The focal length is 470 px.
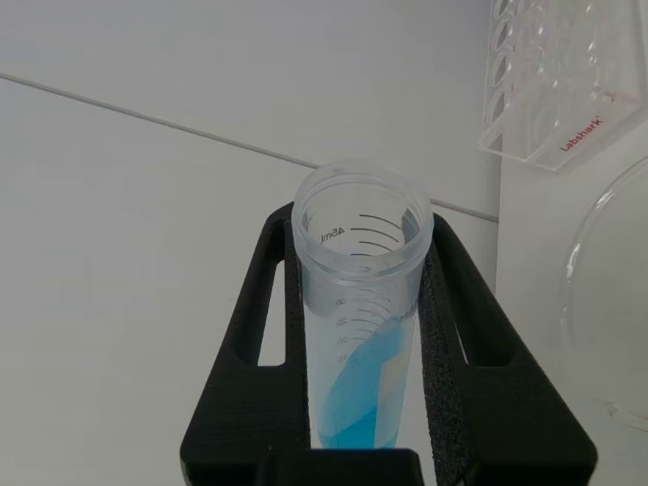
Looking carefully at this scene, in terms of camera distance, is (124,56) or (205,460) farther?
(124,56)

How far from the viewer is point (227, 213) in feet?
1.330

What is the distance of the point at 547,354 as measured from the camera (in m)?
0.359

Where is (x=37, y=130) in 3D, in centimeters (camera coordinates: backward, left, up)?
(-39.7, 24.5, 9.7)

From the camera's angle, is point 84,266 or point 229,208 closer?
point 84,266

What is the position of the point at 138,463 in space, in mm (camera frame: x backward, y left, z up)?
(-323, 128, -151)

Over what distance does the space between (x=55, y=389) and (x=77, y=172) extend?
175 mm

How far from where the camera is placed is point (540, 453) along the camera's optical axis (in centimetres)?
6.4

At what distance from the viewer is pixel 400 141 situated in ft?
1.543

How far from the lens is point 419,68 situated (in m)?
0.509

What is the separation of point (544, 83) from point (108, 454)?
1.246 feet

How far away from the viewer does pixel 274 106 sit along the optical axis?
454mm

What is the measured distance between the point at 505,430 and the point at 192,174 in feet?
1.253

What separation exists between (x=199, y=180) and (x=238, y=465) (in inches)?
14.56

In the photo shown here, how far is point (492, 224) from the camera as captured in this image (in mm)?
460

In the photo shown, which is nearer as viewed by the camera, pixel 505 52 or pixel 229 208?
pixel 505 52

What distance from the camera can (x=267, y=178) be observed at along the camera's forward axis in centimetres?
42.5
